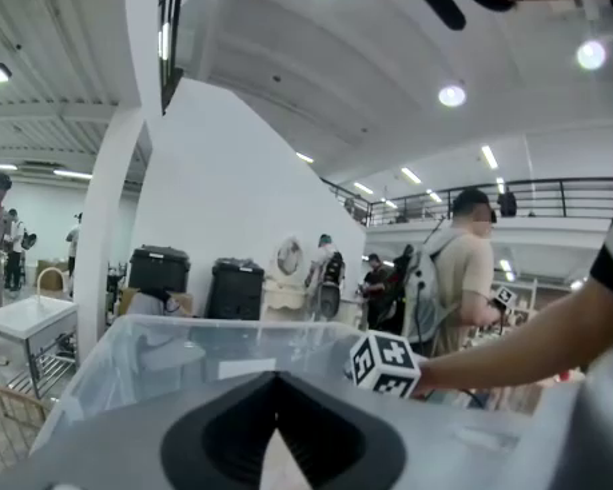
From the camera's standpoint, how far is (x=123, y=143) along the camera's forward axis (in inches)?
50.00

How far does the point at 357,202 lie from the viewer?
7256mm

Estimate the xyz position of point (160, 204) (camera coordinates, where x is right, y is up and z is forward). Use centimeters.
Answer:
(-178.7, 56.0, 212.6)

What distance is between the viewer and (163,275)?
1.57 m

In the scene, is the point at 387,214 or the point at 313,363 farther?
the point at 387,214

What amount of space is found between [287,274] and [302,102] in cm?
540.0

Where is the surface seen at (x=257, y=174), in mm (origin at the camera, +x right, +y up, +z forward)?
(-716, 1081, 2934)

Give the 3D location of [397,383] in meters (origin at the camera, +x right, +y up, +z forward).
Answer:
(0.129, -0.180, 0.226)

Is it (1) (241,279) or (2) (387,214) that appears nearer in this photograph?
(1) (241,279)

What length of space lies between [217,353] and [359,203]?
7432 mm

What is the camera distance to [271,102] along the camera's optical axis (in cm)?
566.0

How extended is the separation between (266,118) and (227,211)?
538.6 centimetres

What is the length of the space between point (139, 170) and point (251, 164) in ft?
7.68

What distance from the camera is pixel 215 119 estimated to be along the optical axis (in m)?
2.58

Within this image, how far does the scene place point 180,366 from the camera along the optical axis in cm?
33.6

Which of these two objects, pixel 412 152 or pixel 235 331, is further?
pixel 412 152

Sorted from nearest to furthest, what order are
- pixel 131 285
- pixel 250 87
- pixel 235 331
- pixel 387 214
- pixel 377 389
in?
pixel 377 389, pixel 235 331, pixel 131 285, pixel 250 87, pixel 387 214

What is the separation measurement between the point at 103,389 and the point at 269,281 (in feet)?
9.12

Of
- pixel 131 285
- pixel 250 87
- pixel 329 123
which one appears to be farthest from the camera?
pixel 329 123

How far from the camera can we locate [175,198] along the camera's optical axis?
2.24 meters

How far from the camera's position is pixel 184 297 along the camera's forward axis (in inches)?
60.45

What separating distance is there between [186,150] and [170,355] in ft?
9.34

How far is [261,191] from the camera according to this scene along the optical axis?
295.9 cm
